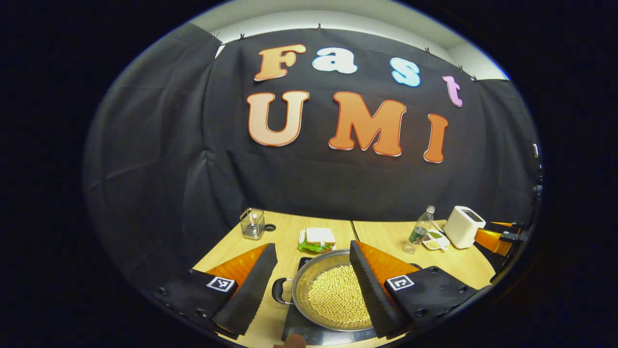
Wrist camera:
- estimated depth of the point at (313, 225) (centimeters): 66.4
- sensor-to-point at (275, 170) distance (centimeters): 78.4
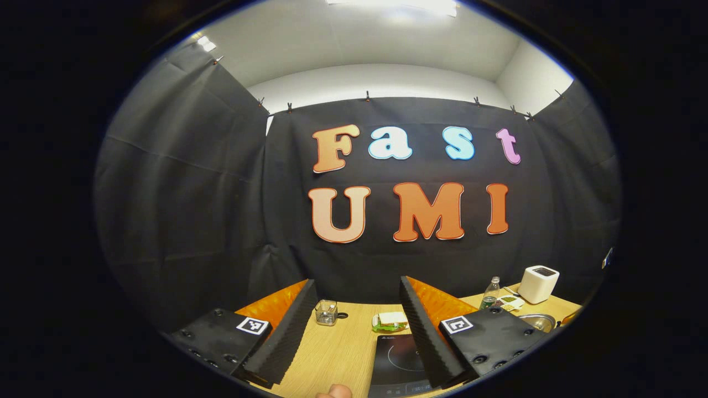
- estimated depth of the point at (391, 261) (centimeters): 81.7
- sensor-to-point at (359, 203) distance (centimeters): 87.6
